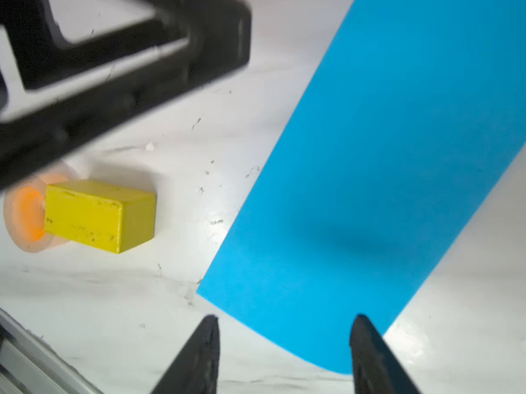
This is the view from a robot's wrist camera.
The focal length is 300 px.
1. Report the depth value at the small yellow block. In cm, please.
About 17.2 cm.
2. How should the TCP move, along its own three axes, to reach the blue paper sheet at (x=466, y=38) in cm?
Move 8.0 cm to the right, 7.5 cm up and 7.2 cm forward.
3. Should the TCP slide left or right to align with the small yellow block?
For the small yellow block, it's left.
